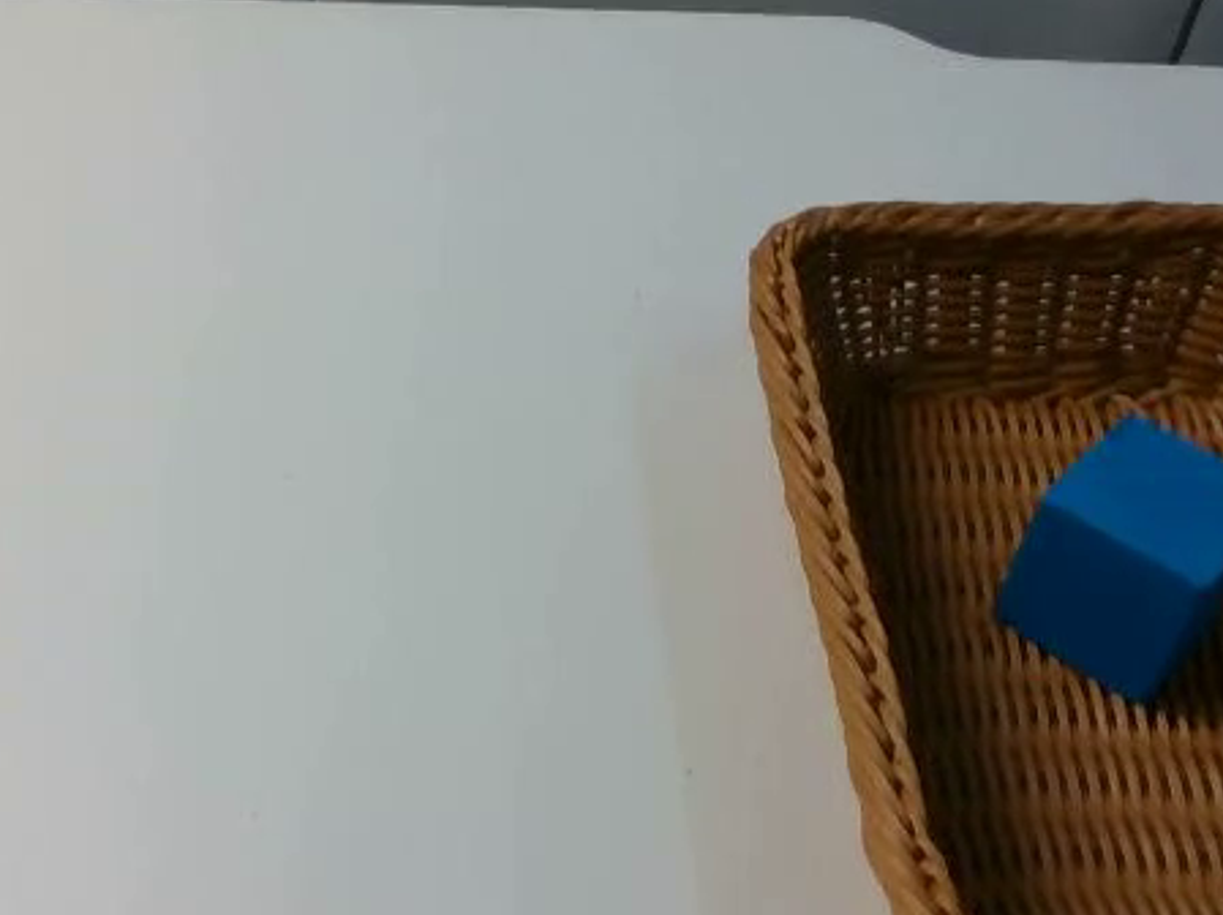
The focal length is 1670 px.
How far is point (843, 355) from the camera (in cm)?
57.5
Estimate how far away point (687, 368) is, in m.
0.606
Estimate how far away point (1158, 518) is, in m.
0.465
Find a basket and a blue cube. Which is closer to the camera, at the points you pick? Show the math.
Basket: pixel (949, 349), depth ≈ 57.7 cm
Blue cube: pixel (1118, 581), depth ≈ 46.8 cm
Depths: 46.8 < 57.7
Answer: blue cube
